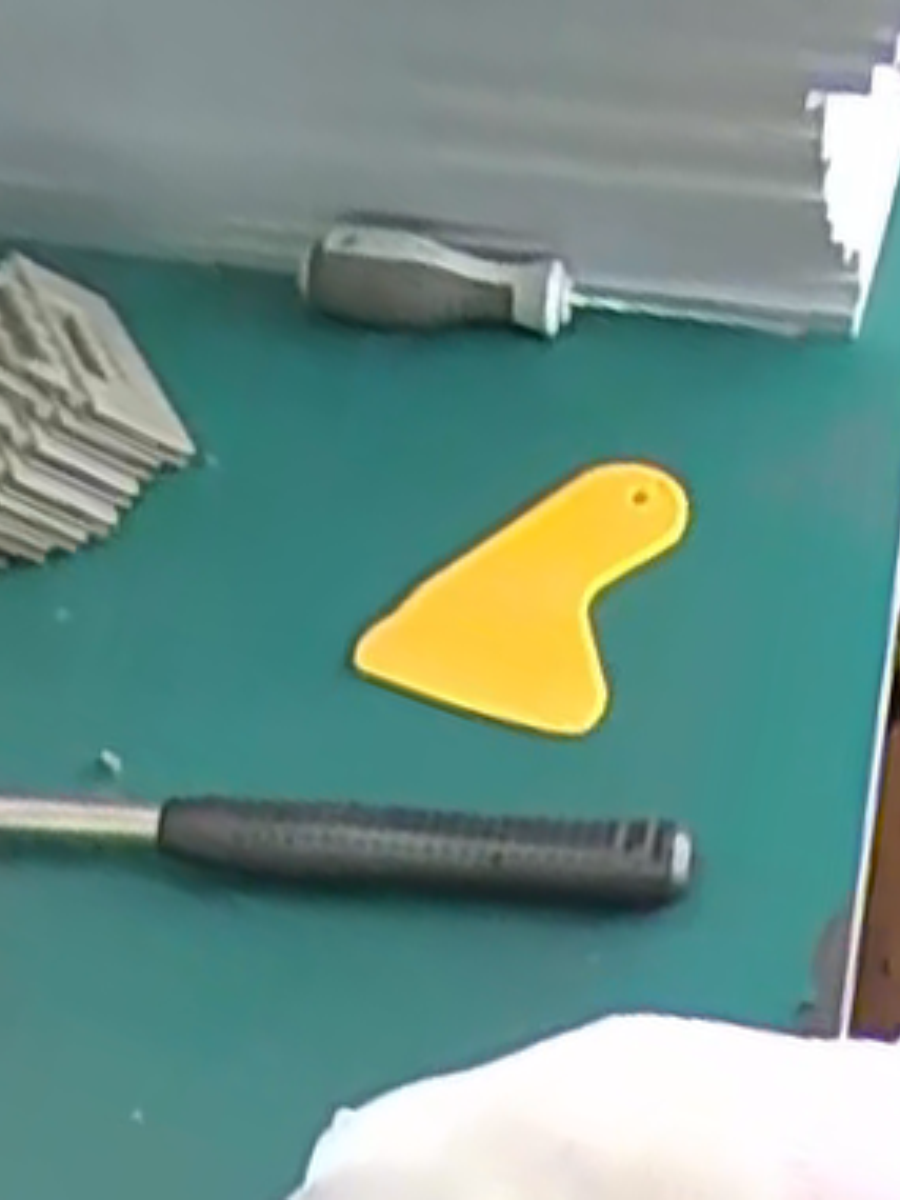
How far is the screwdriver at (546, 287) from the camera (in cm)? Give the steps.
Opposite edges: (303, 266), (814, 329)
Physical size across the line of sight ~ 16.3 cm
Size in the image = sqrt((814 - 303)**2 + (329 - 266)**2) = 515 px
Focal length ~ 2150 px
Distance = focal length * physical size / size in the image = 2150 * 16.3 / 515 = 68.0 cm
